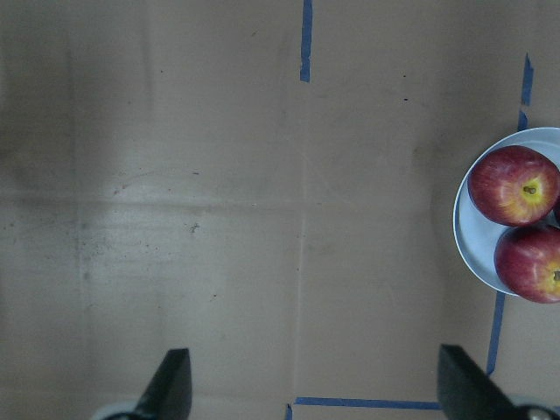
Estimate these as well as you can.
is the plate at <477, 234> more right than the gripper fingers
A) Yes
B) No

A) Yes

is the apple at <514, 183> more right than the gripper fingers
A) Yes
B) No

A) Yes

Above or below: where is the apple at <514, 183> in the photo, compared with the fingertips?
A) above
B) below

A) above

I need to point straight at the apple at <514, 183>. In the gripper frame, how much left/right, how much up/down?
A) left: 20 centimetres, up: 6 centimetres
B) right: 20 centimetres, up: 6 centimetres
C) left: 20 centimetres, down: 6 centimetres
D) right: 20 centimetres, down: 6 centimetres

B) right: 20 centimetres, up: 6 centimetres

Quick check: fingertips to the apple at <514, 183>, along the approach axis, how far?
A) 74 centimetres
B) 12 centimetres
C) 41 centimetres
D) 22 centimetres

D) 22 centimetres

